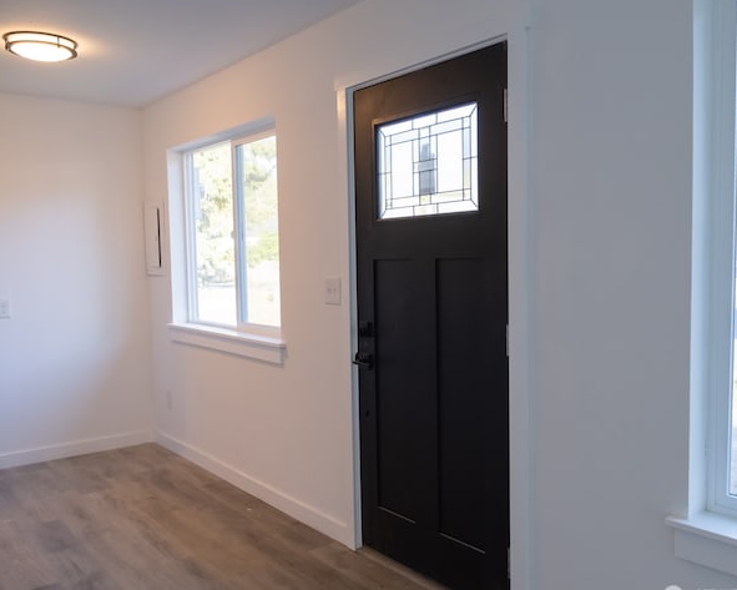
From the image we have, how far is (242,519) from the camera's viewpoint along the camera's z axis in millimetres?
3310

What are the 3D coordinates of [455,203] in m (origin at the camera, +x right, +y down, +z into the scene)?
(0.33, -0.35, 2.40)

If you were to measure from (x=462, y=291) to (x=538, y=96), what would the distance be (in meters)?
0.74

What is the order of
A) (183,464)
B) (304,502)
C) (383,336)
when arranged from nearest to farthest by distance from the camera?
(383,336) < (304,502) < (183,464)

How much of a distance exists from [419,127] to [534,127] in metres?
0.57

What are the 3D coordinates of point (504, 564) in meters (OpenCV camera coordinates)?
(0.50, 0.98, 2.28)

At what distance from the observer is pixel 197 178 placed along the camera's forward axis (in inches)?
174

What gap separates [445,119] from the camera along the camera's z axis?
95.1 inches

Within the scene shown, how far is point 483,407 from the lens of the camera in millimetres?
2342

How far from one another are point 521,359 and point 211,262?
272 centimetres

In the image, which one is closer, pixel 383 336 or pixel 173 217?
pixel 383 336

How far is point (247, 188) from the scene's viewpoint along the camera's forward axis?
3838 mm

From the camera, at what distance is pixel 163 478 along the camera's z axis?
13.0 ft

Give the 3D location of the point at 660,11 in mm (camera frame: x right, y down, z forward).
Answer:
(807, -783, 1748)

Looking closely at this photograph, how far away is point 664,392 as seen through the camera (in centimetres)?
180

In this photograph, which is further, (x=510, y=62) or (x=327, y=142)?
(x=327, y=142)

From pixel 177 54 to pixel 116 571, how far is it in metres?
2.61

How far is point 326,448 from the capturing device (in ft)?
10.2

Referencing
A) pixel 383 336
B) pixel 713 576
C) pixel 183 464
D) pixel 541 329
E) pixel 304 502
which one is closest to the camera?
pixel 713 576

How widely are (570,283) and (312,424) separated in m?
1.65

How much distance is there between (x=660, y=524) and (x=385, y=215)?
1.55 metres

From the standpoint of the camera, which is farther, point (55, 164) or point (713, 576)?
point (55, 164)

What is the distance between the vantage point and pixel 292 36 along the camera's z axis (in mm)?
3158
